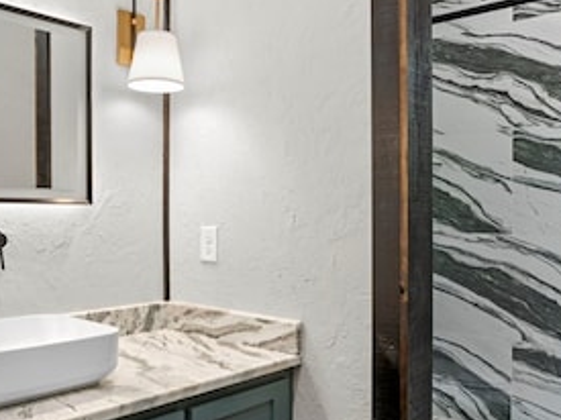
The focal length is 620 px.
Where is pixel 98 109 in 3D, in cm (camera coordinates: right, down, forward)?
(-62, -34, 203)

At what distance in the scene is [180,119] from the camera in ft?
7.20

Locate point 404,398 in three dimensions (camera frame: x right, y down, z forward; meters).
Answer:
(0.32, 0.49, 1.63)

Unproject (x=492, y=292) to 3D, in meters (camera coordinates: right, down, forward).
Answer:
(1.08, 0.43, 3.26)

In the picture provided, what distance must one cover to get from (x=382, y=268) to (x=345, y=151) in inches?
13.6

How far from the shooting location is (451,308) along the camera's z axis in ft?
11.1

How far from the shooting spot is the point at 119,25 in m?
2.09

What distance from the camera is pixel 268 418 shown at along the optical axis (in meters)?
1.79

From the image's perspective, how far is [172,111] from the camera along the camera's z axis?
2.22 metres

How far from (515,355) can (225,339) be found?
5.91 ft

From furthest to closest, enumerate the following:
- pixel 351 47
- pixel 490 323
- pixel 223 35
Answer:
pixel 490 323
pixel 223 35
pixel 351 47

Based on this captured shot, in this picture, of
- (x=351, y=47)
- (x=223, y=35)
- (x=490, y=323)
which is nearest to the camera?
(x=351, y=47)

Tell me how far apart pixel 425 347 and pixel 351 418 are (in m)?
0.29

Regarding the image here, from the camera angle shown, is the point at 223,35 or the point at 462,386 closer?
the point at 223,35

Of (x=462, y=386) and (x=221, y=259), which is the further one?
(x=462, y=386)

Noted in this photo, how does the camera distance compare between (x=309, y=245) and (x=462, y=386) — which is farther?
(x=462, y=386)

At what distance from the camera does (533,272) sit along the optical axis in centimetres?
314

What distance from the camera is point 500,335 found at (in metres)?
3.23

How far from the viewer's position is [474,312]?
131 inches

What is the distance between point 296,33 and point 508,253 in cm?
189

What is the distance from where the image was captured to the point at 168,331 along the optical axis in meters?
2.15

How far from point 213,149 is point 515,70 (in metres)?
1.84

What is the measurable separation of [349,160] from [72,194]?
89 cm
